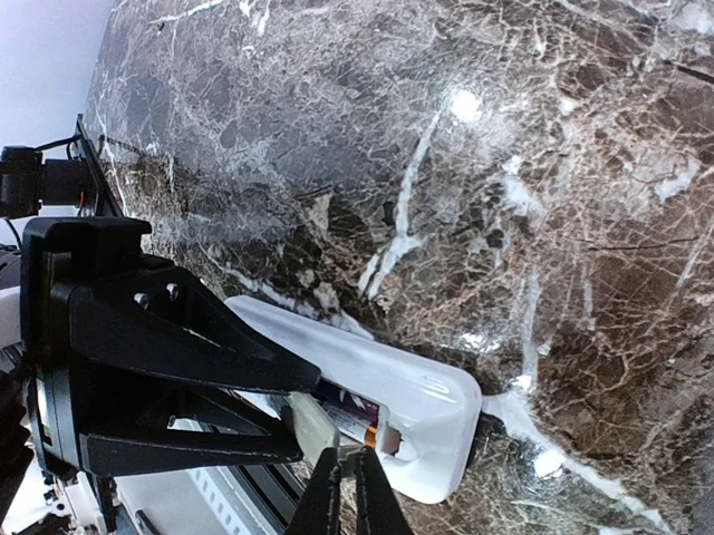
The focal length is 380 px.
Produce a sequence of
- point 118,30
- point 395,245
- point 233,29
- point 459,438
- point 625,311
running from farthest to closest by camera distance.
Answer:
point 118,30
point 233,29
point 395,245
point 459,438
point 625,311

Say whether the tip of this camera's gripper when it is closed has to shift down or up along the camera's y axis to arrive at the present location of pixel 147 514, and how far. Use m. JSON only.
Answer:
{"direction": "down", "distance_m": 0.283}

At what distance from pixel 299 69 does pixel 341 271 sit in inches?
3.73

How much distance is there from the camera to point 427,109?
120 millimetres

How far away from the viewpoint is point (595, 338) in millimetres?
90

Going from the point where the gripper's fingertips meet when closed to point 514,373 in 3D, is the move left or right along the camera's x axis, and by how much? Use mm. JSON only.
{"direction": "right", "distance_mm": 51}

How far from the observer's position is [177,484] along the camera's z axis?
28.8 cm

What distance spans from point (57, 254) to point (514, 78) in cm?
15.3

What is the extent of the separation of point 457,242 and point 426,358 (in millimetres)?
39

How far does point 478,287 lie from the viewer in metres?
0.113

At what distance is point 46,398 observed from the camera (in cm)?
9.6

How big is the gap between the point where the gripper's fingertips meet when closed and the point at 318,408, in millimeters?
23

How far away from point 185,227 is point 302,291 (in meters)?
0.116

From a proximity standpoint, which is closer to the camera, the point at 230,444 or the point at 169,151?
the point at 230,444

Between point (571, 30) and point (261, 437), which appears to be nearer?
point (571, 30)

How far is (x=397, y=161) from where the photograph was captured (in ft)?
0.423

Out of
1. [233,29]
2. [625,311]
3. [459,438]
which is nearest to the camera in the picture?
[625,311]

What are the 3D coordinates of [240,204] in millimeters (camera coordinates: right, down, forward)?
(-55, -33, 191)

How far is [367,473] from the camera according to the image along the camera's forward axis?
77 mm

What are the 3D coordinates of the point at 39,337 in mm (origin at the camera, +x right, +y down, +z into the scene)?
(-102, 23, 97)

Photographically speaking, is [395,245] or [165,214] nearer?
[395,245]

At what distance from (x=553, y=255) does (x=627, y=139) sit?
0.040 metres

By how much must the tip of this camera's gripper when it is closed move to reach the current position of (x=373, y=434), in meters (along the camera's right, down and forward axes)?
(0.008, 0.003, 0.025)

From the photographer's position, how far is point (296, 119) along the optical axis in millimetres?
160

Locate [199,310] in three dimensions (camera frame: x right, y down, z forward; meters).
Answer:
(-0.058, 0.016, 0.142)

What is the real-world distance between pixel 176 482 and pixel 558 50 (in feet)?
1.296

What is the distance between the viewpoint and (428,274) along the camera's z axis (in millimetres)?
124
